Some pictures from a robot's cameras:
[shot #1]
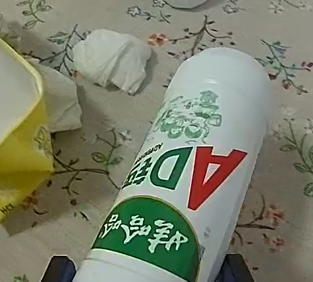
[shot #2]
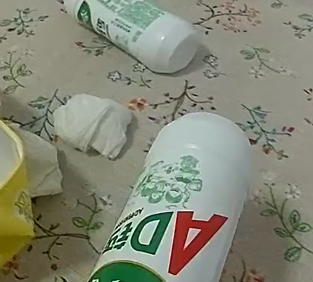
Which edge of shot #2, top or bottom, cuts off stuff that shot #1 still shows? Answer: bottom
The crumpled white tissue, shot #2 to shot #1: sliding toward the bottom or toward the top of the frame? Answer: toward the top
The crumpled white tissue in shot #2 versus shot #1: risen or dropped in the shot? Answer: dropped
